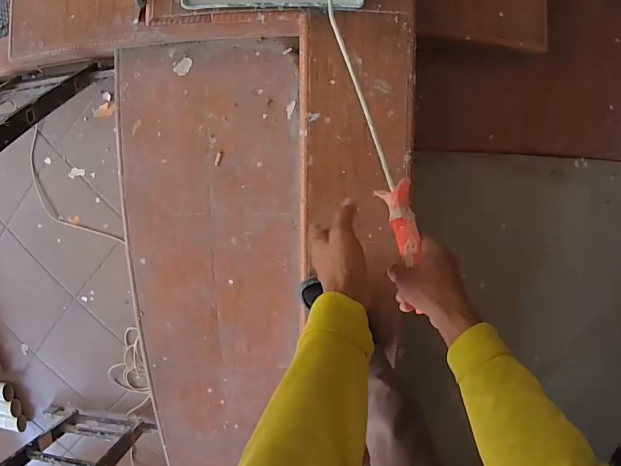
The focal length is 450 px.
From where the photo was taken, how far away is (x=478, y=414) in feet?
1.310

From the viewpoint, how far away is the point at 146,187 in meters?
1.169

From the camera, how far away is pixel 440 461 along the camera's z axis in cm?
55.7

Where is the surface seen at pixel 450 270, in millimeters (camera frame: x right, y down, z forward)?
(157, 42, 485)

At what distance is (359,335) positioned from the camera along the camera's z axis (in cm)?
41.7

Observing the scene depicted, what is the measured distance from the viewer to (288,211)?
121.3 cm

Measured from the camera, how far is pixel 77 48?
999 millimetres

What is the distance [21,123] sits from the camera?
2.851ft

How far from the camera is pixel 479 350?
1.363 feet

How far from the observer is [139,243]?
1212 millimetres

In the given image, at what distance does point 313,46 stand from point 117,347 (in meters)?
1.308

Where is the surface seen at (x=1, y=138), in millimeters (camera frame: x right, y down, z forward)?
(-681, -207, 800)

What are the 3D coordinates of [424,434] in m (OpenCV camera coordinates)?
(0.170, 0.301, 0.605)

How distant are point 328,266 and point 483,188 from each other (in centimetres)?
100.4
